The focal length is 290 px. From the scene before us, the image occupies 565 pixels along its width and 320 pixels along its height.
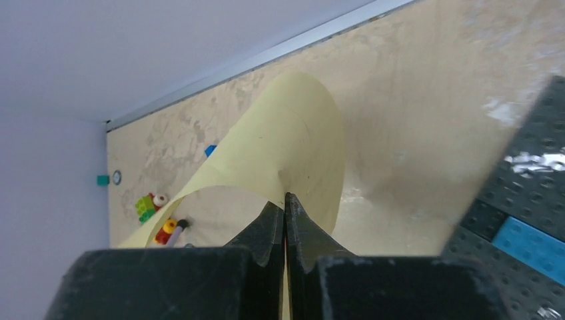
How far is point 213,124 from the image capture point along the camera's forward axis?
21.38 inches

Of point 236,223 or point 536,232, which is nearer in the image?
point 536,232

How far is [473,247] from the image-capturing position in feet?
0.934

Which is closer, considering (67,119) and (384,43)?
(384,43)

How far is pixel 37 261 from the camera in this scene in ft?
2.268

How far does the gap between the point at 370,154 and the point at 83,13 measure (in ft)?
1.364

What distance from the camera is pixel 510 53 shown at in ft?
0.950

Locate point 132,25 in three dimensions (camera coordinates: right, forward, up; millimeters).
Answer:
(-218, 403, 196)

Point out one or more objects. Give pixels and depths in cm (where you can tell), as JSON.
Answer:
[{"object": "yellow page", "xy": [294, 133]}, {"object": "table", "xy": [413, 120], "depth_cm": 34.1}]

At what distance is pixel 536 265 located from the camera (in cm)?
25.1

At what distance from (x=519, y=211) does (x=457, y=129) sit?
0.325 feet

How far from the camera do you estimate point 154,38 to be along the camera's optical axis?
0.441 metres

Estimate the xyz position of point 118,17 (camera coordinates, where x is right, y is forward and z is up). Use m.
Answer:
(-0.227, 0.384, 0.197)

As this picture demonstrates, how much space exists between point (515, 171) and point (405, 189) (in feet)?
0.354

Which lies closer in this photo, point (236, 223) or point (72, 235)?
point (236, 223)

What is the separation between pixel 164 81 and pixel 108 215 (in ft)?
1.408

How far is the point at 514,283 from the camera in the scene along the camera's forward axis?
0.266m

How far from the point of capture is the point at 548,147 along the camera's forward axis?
0.253 meters
